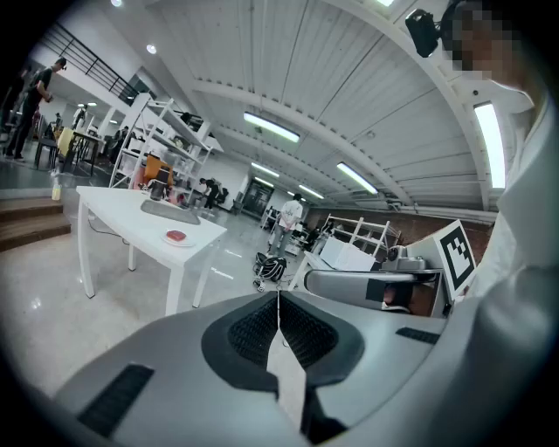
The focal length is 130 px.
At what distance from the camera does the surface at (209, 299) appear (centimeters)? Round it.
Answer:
Roughly 113 centimeters.
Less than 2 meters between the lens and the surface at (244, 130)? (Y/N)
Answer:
N.
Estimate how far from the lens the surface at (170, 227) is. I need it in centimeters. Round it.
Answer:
Roughly 53 centimeters.
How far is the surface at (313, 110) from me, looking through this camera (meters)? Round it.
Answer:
Roughly 1.82 meters.
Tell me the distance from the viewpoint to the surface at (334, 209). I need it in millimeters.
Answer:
Roughly 5427 millimeters.
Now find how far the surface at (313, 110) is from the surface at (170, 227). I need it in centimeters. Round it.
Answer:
Roughly 261 centimeters.
